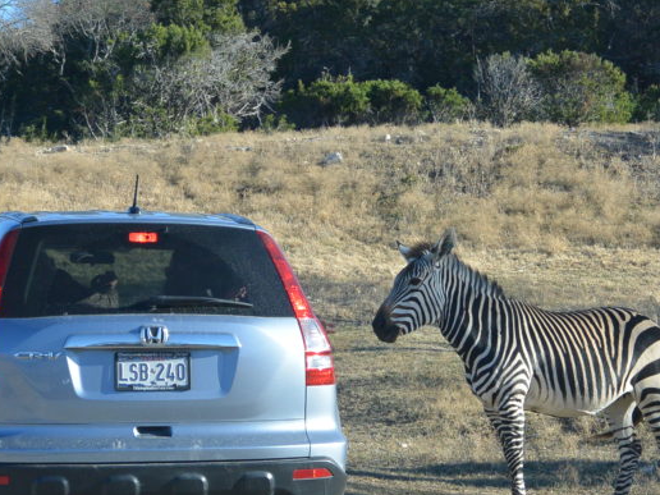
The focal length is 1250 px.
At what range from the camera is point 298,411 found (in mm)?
5633

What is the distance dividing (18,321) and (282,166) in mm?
30908

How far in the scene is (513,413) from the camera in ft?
28.5

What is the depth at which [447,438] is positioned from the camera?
36.0 feet

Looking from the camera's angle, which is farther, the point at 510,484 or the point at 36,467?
the point at 510,484

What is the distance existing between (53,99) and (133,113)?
6326 millimetres

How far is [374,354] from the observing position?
15.6m

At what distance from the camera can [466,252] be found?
2866 centimetres

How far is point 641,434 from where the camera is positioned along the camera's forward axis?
1188 cm

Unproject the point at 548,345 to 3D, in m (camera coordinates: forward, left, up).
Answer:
(8.98, -1.58, -0.72)

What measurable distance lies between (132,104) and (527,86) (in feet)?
50.8

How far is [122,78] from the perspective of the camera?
49.6m

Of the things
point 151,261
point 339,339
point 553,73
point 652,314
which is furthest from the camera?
point 553,73

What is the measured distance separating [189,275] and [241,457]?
0.92m

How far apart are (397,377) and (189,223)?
8.16 m

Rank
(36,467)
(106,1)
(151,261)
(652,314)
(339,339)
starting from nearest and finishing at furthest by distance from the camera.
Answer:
(36,467) → (151,261) → (339,339) → (652,314) → (106,1)

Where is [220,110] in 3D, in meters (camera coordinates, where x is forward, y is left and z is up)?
(49.44, 4.29, 5.39)

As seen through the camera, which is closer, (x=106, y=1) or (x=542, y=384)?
(x=542, y=384)

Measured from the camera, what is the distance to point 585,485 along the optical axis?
9661 mm

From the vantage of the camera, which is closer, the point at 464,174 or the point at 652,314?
the point at 652,314

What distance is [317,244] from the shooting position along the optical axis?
29218 mm

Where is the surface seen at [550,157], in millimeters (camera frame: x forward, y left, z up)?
(35880, -6406, 2600)

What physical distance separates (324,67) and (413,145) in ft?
59.3
